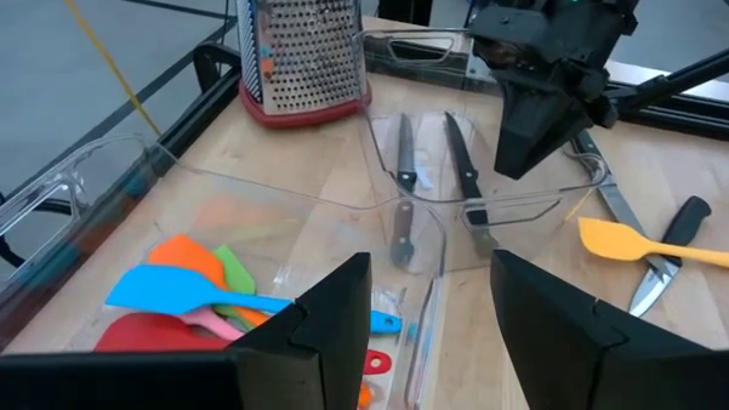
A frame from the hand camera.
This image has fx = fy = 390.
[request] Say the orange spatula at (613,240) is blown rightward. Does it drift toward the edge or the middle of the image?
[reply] The edge
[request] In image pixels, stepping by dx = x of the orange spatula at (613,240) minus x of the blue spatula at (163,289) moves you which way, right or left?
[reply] Right
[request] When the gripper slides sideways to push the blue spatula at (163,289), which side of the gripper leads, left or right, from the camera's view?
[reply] Left
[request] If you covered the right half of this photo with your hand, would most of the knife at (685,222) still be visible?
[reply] No
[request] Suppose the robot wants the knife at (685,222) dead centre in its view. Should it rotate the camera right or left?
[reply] Right
